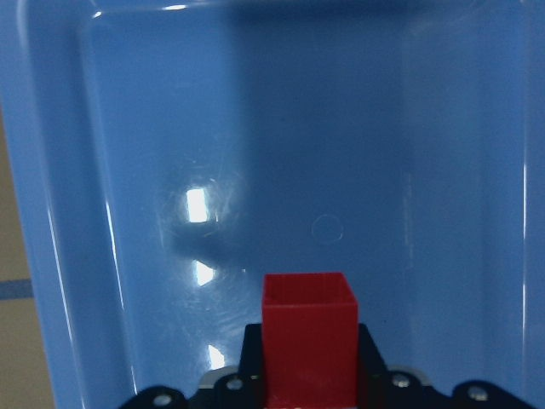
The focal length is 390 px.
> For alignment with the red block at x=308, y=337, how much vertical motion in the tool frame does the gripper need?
1.6 cm up
